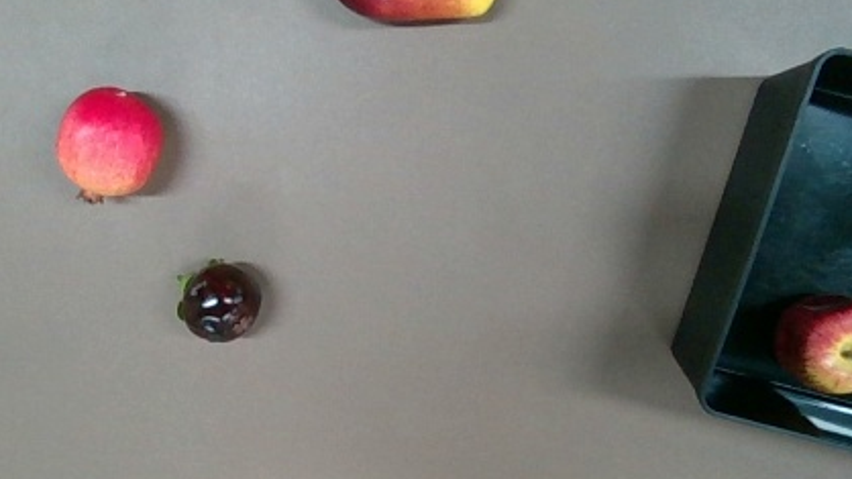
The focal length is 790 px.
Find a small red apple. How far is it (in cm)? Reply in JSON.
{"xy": [834, 341], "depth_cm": 54.1}
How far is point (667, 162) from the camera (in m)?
0.59
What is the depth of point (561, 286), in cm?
61.7
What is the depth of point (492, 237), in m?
0.61
